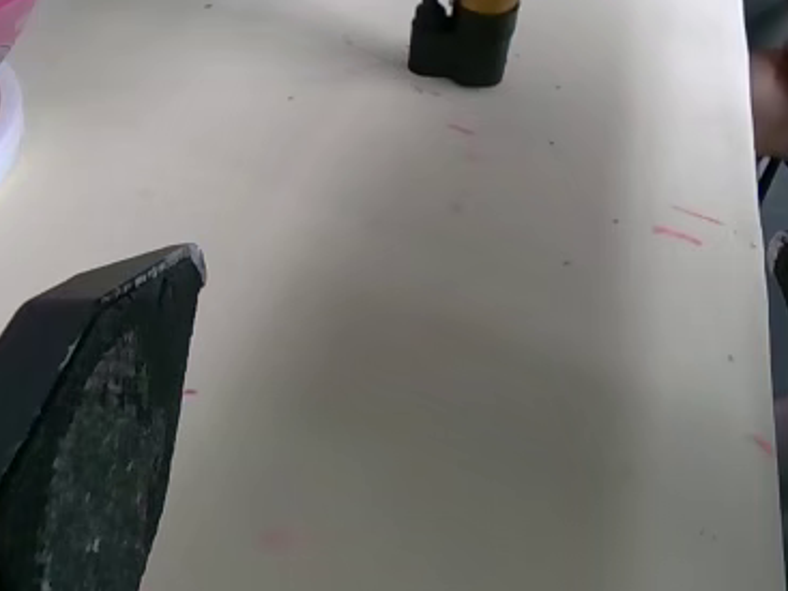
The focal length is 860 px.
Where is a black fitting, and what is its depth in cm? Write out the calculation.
Position in the image: (460, 48)
Edges: (413, 39), (507, 50)
Span in pixels = sqrt((507 - 413)^2 + (50 - 39)^2) = 95 px
Real span ≈ 4.1 cm
Depth = focal length * real span / span in pixels = 860 * 4.1 / 95 = 37.1 cm
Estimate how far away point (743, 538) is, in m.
0.231
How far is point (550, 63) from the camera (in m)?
0.431
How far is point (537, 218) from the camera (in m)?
0.327
